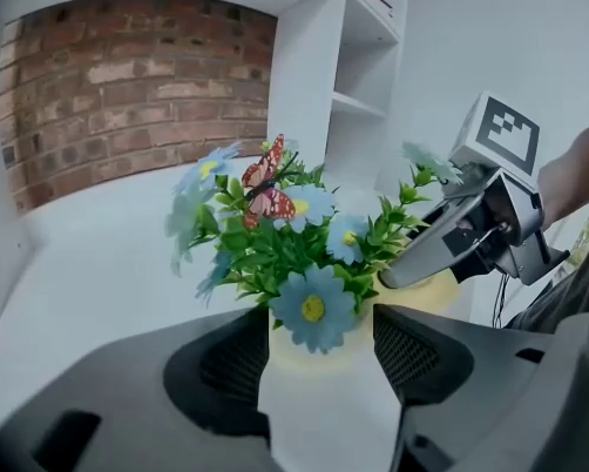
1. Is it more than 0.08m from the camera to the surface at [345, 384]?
Yes.
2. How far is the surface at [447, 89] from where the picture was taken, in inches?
10.5in.
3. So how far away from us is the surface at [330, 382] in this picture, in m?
0.135m.
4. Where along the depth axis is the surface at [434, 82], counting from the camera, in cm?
28.3cm.
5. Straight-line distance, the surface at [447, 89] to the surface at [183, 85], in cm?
70.3cm.
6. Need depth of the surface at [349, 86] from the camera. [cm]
47.8cm.
